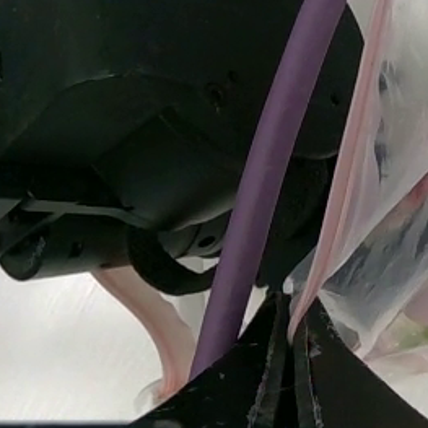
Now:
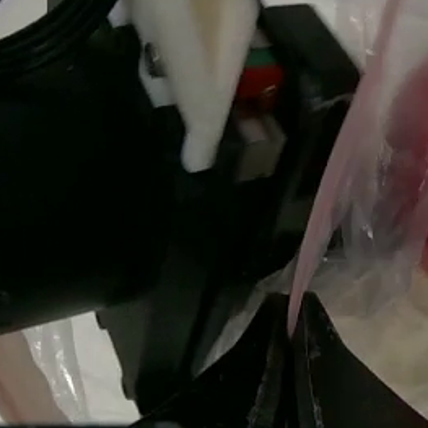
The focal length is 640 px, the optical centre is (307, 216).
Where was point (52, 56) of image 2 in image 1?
moved
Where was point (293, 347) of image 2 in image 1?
on the gripper
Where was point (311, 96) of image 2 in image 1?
moved
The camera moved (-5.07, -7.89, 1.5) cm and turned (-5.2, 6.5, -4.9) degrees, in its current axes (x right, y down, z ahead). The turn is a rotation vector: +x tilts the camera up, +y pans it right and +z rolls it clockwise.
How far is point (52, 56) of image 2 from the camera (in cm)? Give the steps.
Same point in image 1: it moved, so can't triangulate
Estimated depth ≈ 11.1 cm
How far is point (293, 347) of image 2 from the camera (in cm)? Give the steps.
Same point in image 1: it moves with the camera, so can't triangulate
Estimated depth ≈ 10.8 cm
